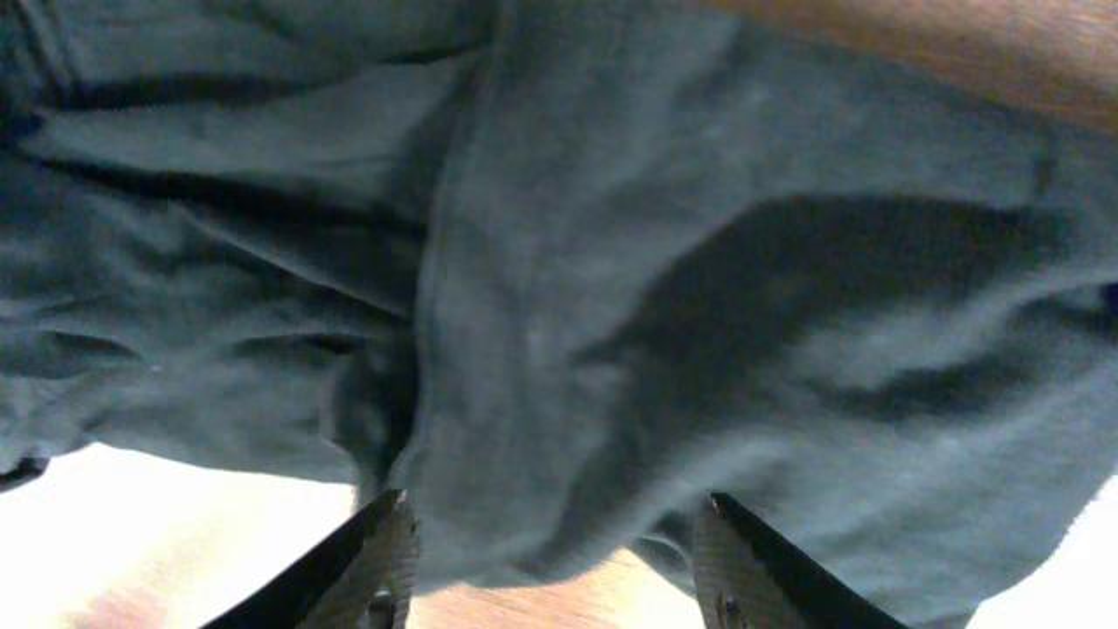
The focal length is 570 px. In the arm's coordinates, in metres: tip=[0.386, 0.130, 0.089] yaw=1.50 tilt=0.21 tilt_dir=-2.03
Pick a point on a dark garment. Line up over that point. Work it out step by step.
Dark garment: at (612, 254)
Spot straight below the gripper: (603, 354)
Gap right in the picture ~ 0.001 m
Gap up in the picture ~ 0.028 m
Picture right, in the arm's axes = (cos(yaw), sin(yaw)) = (cos(1.50), sin(1.50)) = (0.071, 0.997)
Picture up, in the arm's axes = (-sin(yaw), cos(yaw)) = (-0.997, 0.071)
Move = gap right * picture right + gap up * picture up = 0.001 * (0.071, 0.997) + 0.028 * (-0.997, 0.071) = (-0.028, 0.003) m
Target = tip + move = (0.386, 0.130) + (-0.028, 0.003) = (0.358, 0.133) m
Length of the move = sqrt((-0.028)**2 + 0.003**2) = 0.028 m
Lined up to begin with (within 0.02 m)? 0.028 >= 0.02, so no
